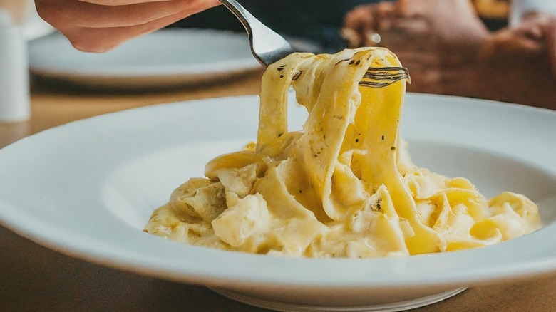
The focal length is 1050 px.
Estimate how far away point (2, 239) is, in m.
0.53
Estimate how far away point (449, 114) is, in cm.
67.8
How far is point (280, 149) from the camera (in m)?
0.54
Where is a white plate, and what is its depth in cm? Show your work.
Position in the image: (146, 60)
Edge pixels: (31, 65), (251, 56)
Size in pixels = √((251 − 31)² + (65 − 56)²) = 220 px
Actual size ≈ 20.0 cm
Depth = focal length × actual size ÷ size in pixels = 1050 × 20.0 ÷ 220 = 95.5 cm
